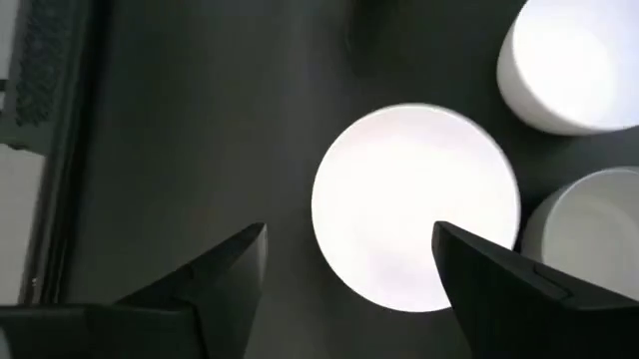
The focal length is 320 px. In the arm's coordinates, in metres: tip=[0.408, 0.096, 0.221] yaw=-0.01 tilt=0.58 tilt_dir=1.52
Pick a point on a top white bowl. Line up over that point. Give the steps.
Top white bowl: at (569, 56)
Where the gripper would land: (332, 249)
Error right in the picture ≈ 0.244 m
Error up in the picture ≈ 0.189 m
Picture right, in the arm's axes = (cos(yaw), sin(yaw)) = (cos(-0.01), sin(-0.01)) = (1.000, -0.010)
Picture up, in the arm's axes = (-sin(yaw), cos(yaw)) = (0.010, 1.000)
Move = error right × picture right + error up × picture up = 0.244 × (1.000, -0.010) + 0.189 × (0.010, 1.000) = (0.246, 0.187) m
New position = tip + move = (0.408, 0.096) + (0.246, 0.187) = (0.654, 0.283) m
Distance to move = √(0.246² + 0.187²) = 0.309 m
Lined up to begin with (within 0.02 m)? 0.309 ≥ 0.02, so no
